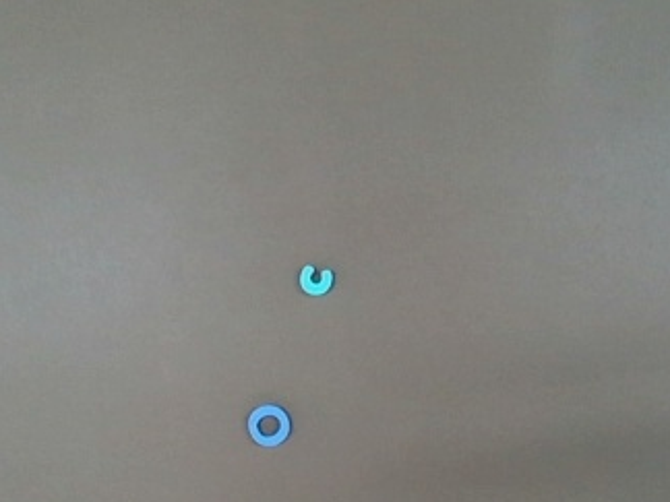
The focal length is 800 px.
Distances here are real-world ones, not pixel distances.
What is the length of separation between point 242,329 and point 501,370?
20.9 centimetres

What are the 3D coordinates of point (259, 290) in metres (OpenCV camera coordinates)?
(-0.060, 0.032, 0.636)

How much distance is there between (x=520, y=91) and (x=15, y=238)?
416 mm

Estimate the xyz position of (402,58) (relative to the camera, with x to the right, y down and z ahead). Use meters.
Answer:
(0.052, -0.149, 0.650)

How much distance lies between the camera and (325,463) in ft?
2.07

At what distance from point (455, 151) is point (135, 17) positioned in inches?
10.75

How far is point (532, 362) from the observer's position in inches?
25.27

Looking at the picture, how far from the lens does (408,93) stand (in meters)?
0.65

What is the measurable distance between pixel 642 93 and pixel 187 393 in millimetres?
431

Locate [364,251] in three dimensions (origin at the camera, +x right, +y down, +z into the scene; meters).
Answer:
(0.023, 0.001, 0.641)

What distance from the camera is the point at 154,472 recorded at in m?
0.62

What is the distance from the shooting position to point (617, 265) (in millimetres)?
649

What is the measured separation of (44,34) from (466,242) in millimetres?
371

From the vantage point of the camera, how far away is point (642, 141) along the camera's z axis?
65.5 cm

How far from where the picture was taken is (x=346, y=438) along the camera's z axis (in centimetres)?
63.2

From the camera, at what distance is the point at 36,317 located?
0.63 m

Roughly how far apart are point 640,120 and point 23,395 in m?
0.54

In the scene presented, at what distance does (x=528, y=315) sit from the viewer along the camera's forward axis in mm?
644
